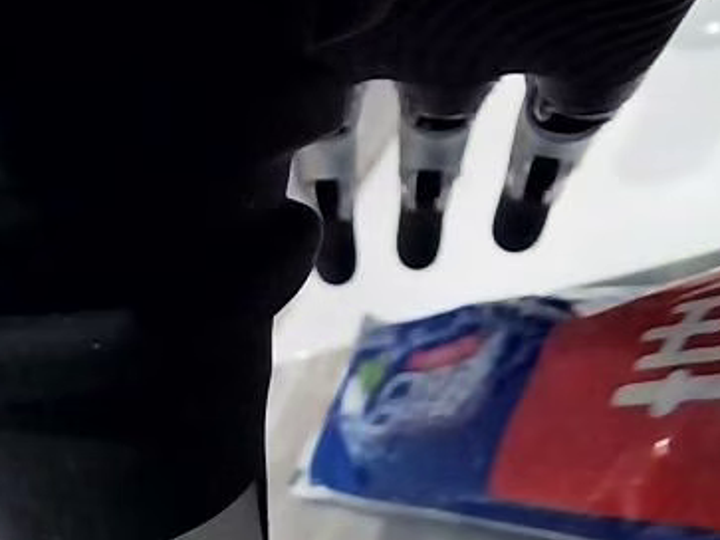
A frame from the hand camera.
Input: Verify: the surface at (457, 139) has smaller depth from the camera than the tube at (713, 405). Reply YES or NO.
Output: NO
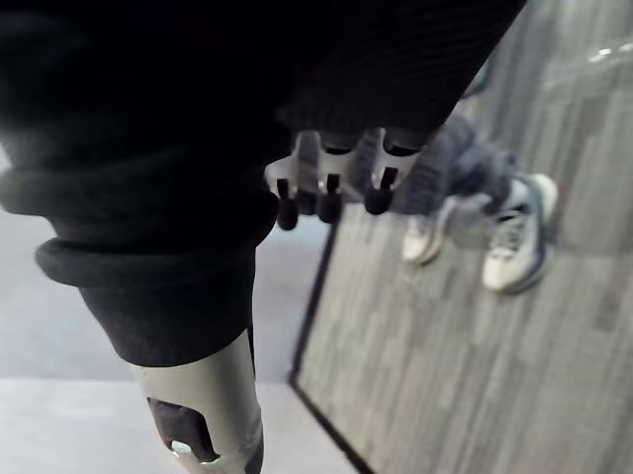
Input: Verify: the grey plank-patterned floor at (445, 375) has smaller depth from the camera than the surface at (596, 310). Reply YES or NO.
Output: NO
